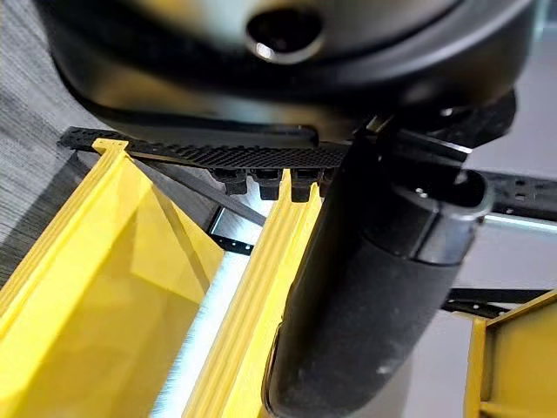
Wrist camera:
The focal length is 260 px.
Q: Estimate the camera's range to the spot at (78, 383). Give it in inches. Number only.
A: 18.5
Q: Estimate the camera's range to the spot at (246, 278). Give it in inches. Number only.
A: 12.6
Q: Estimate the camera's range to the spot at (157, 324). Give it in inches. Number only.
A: 24.3
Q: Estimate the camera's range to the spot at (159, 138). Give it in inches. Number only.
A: 2.6
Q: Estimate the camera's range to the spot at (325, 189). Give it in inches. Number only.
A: 5.1
